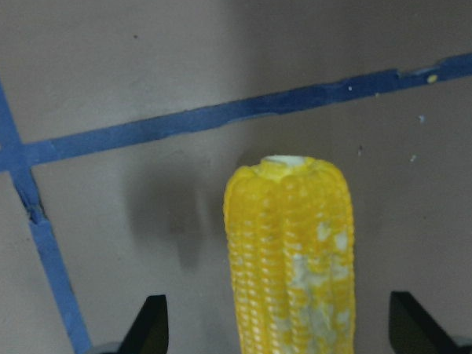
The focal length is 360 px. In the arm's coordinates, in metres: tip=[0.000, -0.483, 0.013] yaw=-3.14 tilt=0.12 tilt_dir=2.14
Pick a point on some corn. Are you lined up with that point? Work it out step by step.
Corn: at (289, 218)
Going straight down, the gripper lands at: (275, 303)
Gap right in the picture ≈ 0.003 m
Gap up in the picture ≈ 0.046 m
Picture right, in the arm's axes = (cos(yaw), sin(yaw)) = (cos(-3.14), sin(-3.14)) = (-1.000, -0.002)
Picture up, in the arm's axes = (-sin(yaw), cos(yaw)) = (0.002, -1.000)
Move = gap right × picture right + gap up × picture up = 0.003 × (-1.000, -0.002) + 0.046 × (0.002, -1.000) = (-0.003, -0.046) m
Target = tip + move = (0.000, -0.483) + (-0.003, -0.046) = (-0.003, -0.529) m
Length of the move = √((-0.003)² + (-0.046)²) = 0.046 m
Lined up (within 0.02 m)? 0.046 ≥ 0.02, so no
